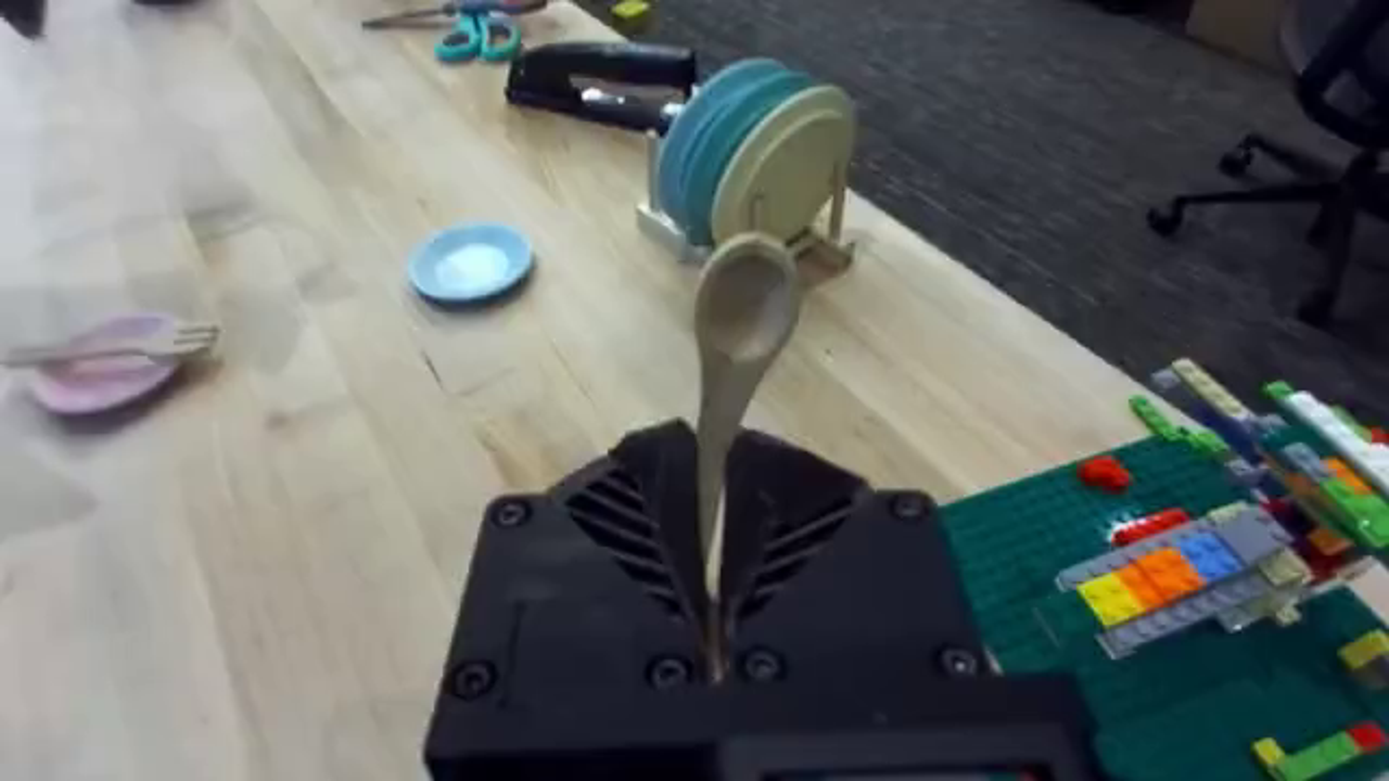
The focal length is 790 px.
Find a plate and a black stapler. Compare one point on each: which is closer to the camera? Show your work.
Plate: pixel (469, 261), depth ~ 51.9 cm
Black stapler: pixel (567, 77), depth ~ 64.5 cm
Compare the depths: 51.9 < 64.5
Closer to the camera: plate
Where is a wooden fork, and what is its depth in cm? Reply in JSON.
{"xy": [181, 339], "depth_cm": 45.2}
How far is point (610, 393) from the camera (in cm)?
44.0
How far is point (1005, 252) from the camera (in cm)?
193.5
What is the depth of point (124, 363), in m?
0.458
